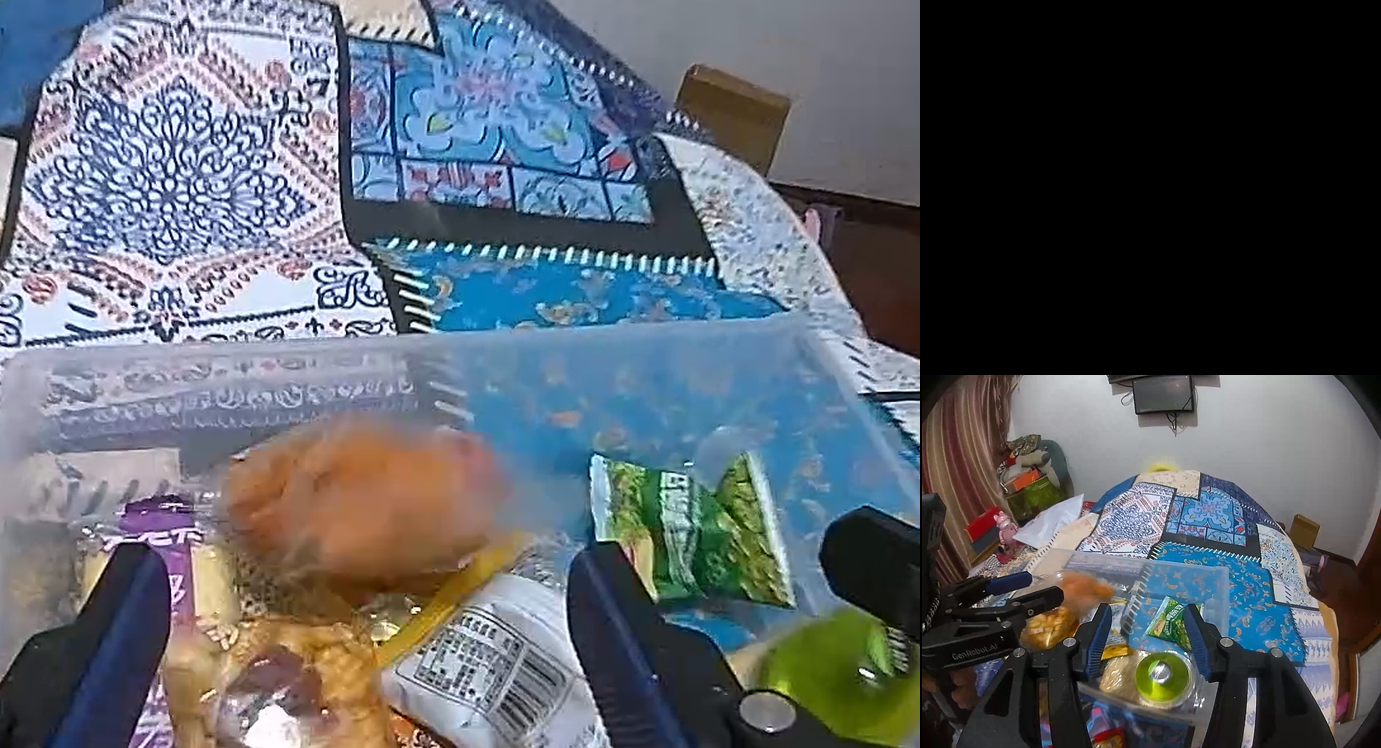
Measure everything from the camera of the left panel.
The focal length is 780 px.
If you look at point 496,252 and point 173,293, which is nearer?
point 173,293

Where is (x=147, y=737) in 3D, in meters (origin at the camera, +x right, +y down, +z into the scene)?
(-0.073, 0.088, 0.162)

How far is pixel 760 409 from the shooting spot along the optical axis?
28.4 cm

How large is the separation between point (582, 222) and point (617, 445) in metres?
0.193

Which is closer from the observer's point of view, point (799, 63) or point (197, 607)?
point (197, 607)

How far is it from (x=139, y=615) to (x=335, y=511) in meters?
0.090

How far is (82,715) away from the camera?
0.075 meters

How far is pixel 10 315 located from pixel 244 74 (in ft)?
0.641

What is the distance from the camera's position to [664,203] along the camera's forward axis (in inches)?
18.75

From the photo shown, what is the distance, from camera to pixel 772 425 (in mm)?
283

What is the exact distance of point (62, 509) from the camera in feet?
0.727

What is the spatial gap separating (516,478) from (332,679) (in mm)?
128

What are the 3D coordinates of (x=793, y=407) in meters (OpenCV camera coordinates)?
(0.123, 0.013, 0.269)

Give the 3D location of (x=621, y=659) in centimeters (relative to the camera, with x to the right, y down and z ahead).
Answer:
(2.2, 3.7, 9.6)

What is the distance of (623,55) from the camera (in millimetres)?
1430

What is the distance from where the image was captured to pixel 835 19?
145.0 cm

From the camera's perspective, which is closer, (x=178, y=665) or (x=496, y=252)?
(x=178, y=665)

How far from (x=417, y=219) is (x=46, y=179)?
0.193m

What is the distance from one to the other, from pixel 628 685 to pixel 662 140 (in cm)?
48.3

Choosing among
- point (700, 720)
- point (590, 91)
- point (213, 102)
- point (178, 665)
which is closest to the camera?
point (700, 720)

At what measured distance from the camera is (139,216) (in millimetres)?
346

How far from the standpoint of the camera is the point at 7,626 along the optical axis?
5.28 inches

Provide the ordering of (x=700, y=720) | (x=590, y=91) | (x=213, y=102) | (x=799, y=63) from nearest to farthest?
(x=700, y=720)
(x=213, y=102)
(x=590, y=91)
(x=799, y=63)
